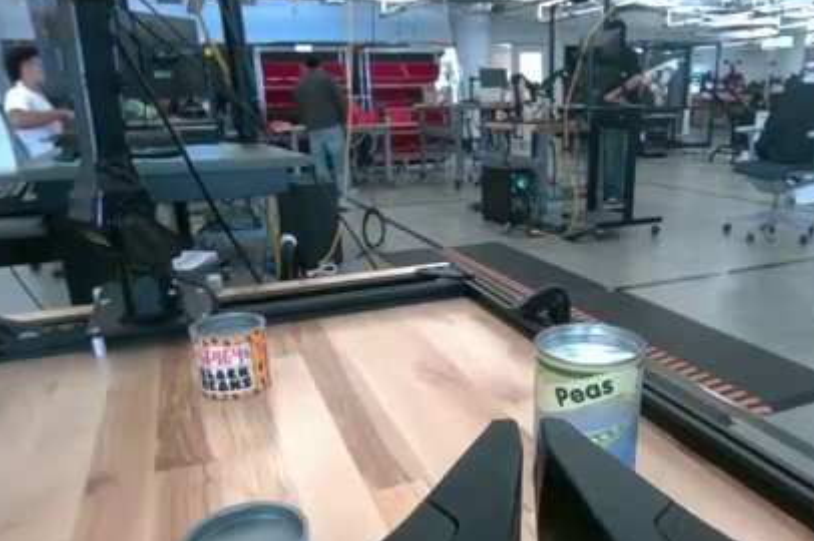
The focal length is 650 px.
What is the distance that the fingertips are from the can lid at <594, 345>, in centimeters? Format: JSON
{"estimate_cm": 29.4}
